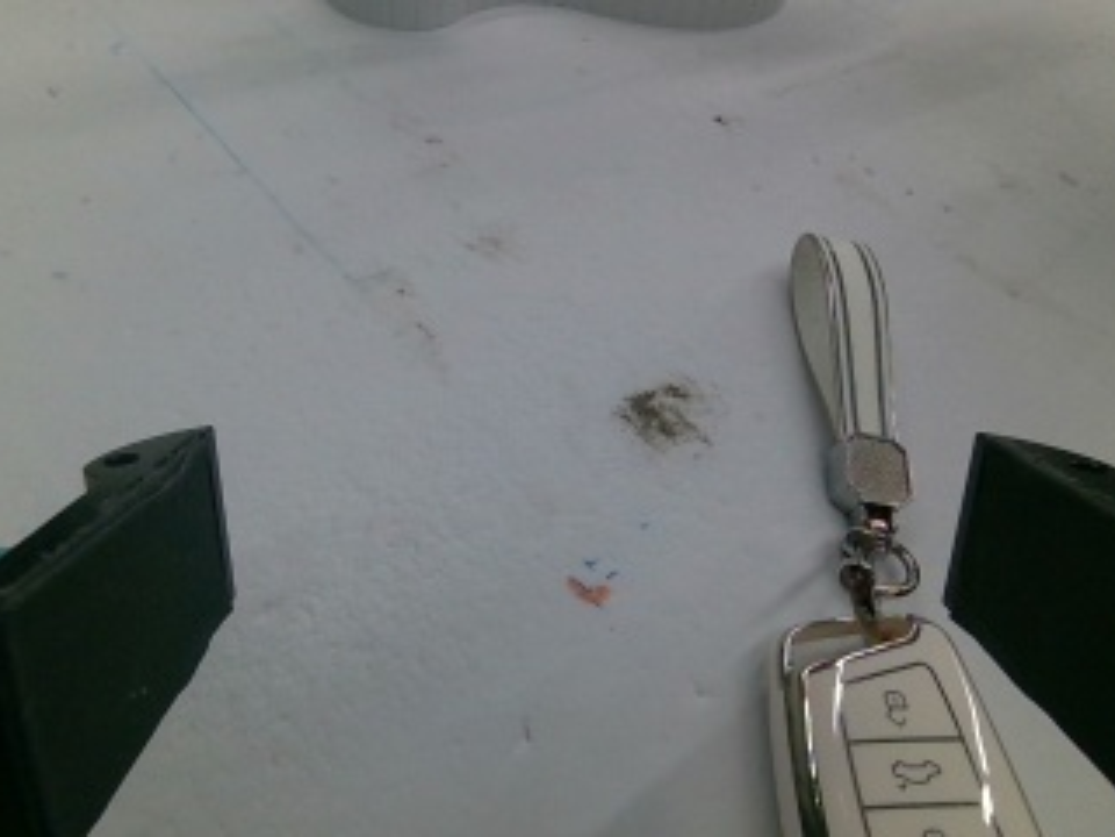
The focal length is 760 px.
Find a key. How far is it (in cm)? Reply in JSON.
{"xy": [890, 755], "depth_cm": 12.9}
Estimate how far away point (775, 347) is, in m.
0.213
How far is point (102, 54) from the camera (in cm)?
25.7
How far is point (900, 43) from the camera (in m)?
0.369
